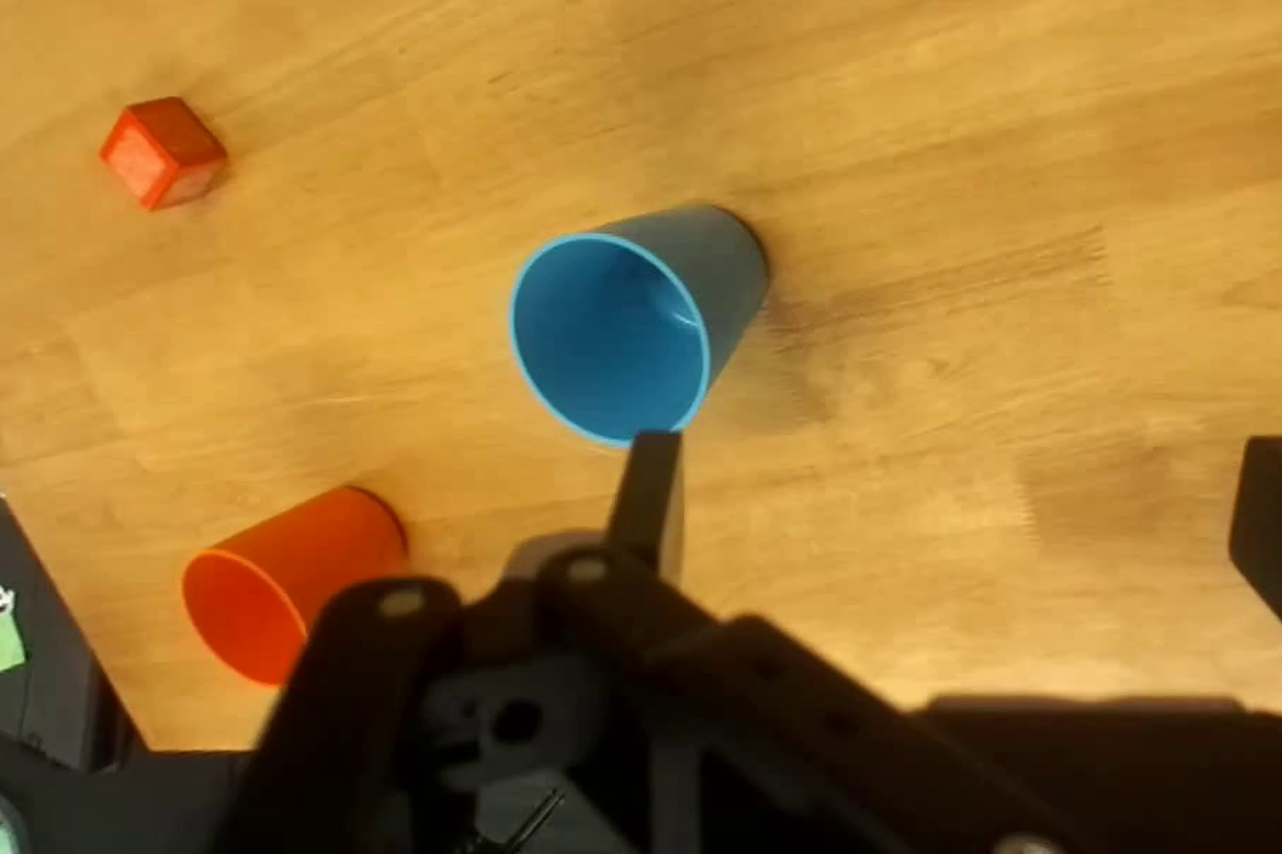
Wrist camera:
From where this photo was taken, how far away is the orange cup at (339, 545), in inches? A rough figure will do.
20
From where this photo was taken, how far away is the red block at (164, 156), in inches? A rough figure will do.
18
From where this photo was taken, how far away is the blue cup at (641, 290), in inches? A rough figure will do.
17
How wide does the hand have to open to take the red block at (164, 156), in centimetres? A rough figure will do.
4
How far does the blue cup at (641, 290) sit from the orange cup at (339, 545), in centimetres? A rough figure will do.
22
